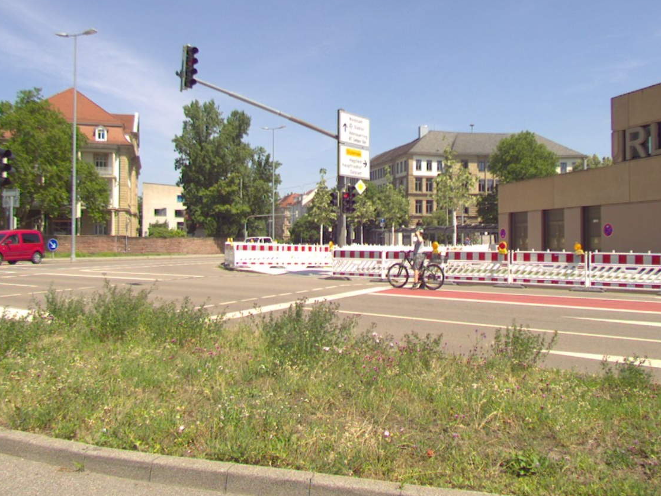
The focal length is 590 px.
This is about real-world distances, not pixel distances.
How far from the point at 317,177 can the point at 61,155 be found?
48199mm

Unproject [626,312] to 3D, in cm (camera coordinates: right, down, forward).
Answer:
(576, 120, 1150)

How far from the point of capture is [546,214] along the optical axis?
3111cm

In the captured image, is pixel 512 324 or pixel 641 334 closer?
pixel 641 334

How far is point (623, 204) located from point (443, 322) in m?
19.0

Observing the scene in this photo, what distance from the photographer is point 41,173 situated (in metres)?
67.0

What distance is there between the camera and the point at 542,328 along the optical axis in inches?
385

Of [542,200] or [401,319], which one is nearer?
[401,319]

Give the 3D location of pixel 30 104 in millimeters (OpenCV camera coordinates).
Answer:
(-35105, -16326, 68857)

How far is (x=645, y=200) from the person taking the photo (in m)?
24.3

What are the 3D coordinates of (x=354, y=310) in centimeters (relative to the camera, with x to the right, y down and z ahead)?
(49, 122, 1200)

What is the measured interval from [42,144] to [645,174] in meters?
62.4

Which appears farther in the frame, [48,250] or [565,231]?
[48,250]

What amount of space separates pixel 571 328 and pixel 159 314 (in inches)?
254

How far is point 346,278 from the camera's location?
68.3 feet

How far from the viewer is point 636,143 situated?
24.8m

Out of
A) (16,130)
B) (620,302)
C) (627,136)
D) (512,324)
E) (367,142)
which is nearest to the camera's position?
(512,324)

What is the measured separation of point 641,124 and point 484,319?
18372 mm

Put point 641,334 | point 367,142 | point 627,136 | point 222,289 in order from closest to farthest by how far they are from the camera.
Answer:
point 641,334
point 222,289
point 367,142
point 627,136

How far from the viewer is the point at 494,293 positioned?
15.6m

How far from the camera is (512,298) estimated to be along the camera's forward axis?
45.6ft

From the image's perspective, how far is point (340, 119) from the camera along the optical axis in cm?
2199

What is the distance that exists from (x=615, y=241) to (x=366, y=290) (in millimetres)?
15295
